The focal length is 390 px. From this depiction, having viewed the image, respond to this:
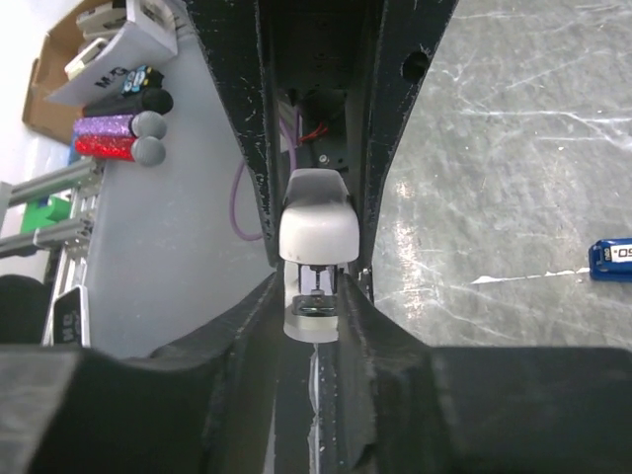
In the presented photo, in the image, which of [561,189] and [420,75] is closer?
[420,75]

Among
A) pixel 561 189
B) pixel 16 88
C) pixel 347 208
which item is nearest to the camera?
pixel 347 208

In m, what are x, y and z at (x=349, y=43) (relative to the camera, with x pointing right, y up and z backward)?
(0.009, 0.070, -0.141)

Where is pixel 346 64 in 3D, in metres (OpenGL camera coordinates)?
(0.009, 0.068, -0.154)

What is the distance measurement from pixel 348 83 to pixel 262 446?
0.140 metres

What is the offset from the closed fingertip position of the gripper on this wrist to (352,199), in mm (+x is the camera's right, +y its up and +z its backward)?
(17, 32, -5)

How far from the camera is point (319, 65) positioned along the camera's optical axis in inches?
6.07

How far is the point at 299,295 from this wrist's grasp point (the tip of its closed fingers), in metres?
0.007

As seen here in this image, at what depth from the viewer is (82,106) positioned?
2.476ft

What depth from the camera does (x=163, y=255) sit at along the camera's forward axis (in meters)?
0.580

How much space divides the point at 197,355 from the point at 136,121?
2.162ft

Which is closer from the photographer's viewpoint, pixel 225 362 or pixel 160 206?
pixel 225 362

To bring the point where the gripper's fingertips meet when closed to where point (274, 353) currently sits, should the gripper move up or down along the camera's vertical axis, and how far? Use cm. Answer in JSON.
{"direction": "down", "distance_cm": 1.8}

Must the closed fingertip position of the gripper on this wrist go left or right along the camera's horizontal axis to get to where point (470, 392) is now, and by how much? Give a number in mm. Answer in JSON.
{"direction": "right", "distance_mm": 17}

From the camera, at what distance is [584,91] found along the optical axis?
390 millimetres

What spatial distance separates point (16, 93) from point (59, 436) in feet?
8.602

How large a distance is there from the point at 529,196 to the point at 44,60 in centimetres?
88.8

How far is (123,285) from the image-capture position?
0.600 meters

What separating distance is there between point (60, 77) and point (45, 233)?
0.317m

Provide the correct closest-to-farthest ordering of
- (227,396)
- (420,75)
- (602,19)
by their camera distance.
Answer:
(227,396)
(420,75)
(602,19)

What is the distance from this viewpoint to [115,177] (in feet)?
2.278

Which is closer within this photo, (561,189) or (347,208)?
(347,208)

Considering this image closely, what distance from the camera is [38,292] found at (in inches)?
36.36

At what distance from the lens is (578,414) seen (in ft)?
0.099

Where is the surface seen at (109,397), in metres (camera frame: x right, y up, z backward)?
(-0.021, -0.016, -0.037)

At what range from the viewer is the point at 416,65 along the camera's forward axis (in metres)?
0.114

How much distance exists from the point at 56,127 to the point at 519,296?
2513 mm
